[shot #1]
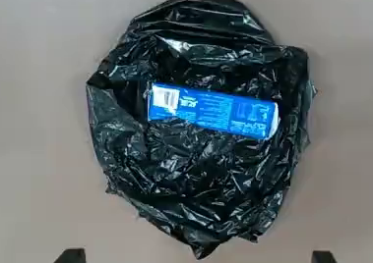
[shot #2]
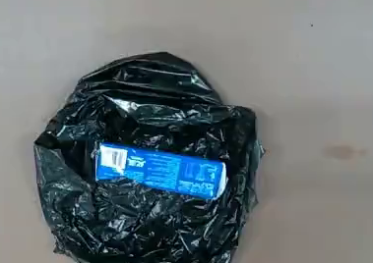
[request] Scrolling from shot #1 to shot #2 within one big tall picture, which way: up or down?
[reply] up
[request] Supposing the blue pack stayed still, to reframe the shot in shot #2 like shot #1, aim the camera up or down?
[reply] down
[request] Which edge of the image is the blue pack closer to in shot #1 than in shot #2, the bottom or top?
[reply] top
